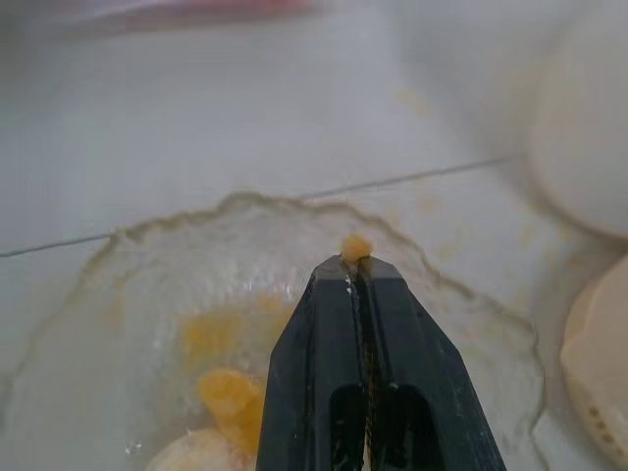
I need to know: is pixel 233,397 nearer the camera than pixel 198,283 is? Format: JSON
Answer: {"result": true}
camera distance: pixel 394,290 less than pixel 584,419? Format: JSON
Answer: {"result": true}
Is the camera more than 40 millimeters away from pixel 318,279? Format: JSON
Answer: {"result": true}
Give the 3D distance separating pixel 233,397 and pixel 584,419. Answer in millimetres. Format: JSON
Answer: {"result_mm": 163}
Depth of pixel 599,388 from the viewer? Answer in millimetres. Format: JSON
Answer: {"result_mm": 172}
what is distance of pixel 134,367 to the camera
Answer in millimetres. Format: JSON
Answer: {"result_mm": 172}
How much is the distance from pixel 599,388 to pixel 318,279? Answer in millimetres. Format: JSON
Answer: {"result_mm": 169}
